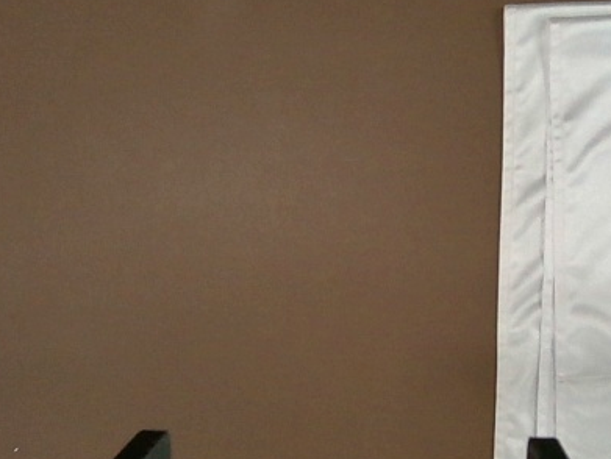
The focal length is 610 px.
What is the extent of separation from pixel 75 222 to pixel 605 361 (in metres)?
0.568

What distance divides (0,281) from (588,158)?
0.632 m

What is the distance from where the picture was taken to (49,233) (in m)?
0.688

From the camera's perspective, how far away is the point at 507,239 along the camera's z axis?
0.584m

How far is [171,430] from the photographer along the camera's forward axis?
2.167 feet

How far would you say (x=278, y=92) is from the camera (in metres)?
0.635

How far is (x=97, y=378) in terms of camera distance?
2.223 feet

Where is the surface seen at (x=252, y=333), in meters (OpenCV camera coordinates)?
(-0.054, 0.108, 0.642)

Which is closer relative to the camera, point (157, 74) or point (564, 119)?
point (564, 119)

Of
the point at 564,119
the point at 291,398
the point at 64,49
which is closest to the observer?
the point at 564,119

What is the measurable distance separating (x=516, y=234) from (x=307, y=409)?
28.0cm

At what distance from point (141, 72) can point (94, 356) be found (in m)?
0.306

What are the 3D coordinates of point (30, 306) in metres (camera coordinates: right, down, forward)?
(-0.293, 0.084, 0.693)

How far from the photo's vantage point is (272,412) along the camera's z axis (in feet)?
2.092

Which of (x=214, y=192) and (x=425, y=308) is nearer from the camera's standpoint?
(x=425, y=308)

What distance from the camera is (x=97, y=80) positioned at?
2.218 feet

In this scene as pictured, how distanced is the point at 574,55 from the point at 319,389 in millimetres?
423

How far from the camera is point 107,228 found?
2.213 feet

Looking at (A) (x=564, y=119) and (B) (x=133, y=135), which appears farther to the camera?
(B) (x=133, y=135)

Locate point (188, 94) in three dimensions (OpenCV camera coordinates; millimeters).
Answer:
(-120, -141, 655)

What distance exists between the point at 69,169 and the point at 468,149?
42.2 centimetres

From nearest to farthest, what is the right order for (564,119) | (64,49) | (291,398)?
1. (564,119)
2. (291,398)
3. (64,49)

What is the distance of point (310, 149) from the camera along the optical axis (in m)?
0.628
